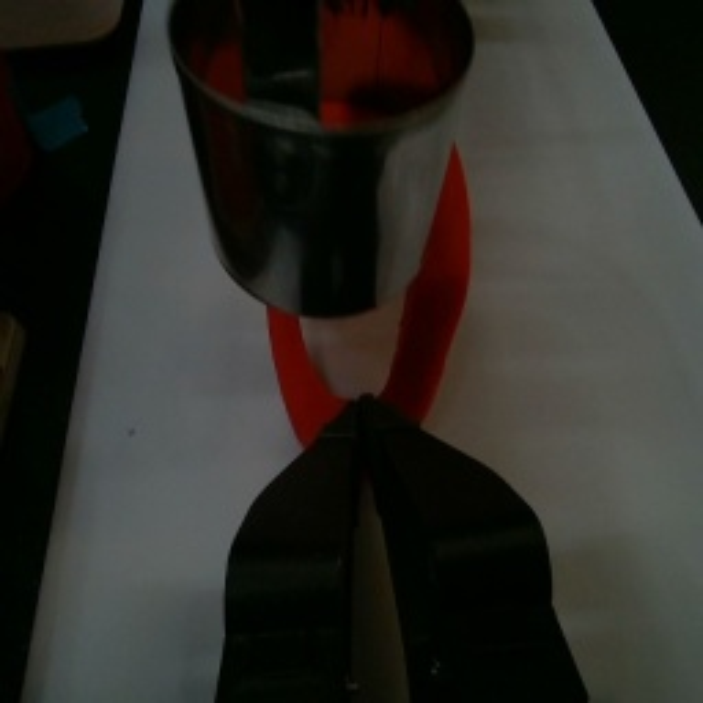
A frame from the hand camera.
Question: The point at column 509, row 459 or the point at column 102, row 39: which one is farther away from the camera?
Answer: the point at column 102, row 39

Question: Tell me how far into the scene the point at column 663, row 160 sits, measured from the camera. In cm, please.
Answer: 20.2 cm

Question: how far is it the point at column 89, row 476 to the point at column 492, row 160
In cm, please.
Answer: 18.9 cm

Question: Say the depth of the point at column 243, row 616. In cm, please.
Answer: 7.0 cm

